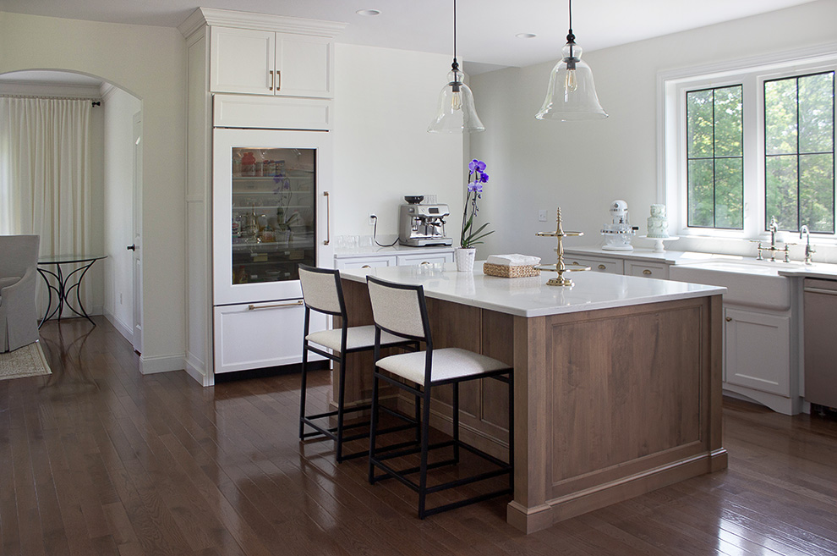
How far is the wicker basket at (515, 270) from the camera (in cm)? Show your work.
Edge pixels: (483, 268), (540, 272)
Real size ≈ 28.4 cm
Apparent size = √((540 − 483)² + (272 − 268)²) = 57 px
Focal length ≈ 700 px
Depth = focal length × real size / apparent size = 700 × 28.4 / 57 = 348.8 cm
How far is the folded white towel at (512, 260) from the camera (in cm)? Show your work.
Edge pixels: (486, 259), (540, 259)
Real size ≈ 27.2 cm
Apparent size = 540 − 486 = 54 px
Depth = focal length × real size / apparent size = 700 × 27.2 / 54 = 352.6 cm
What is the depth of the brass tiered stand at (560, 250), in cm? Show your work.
Edge pixels: (559, 207), (559, 286)
Real size ≈ 35.8 cm
Apparent size = 286 − 207 = 79 px
Depth = focal length × real size / apparent size = 700 × 35.8 / 79 = 317.2 cm
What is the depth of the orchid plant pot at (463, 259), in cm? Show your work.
Edge pixels: (465, 248), (465, 271)
Real size ≈ 12.5 cm
Apparent size = 271 − 248 = 23 px
Depth = focal length × real size / apparent size = 700 × 12.5 / 23 = 380.4 cm
